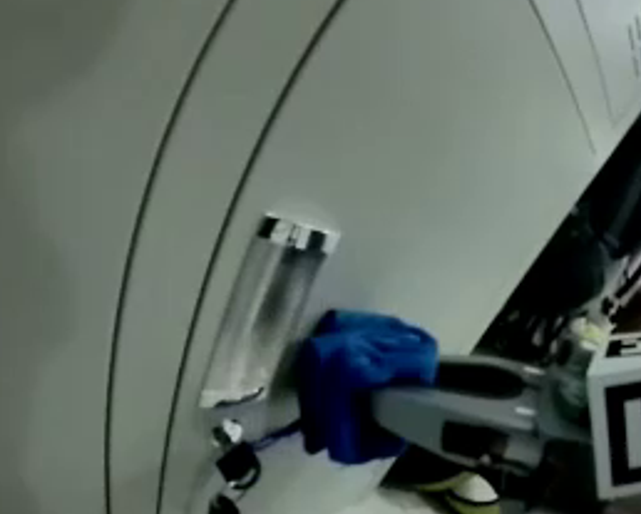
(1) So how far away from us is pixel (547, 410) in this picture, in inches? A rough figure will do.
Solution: 6 in
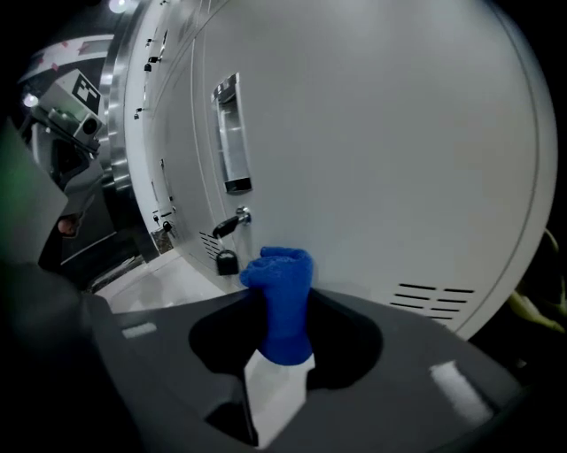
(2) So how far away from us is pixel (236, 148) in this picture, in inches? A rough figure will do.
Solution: 4 in
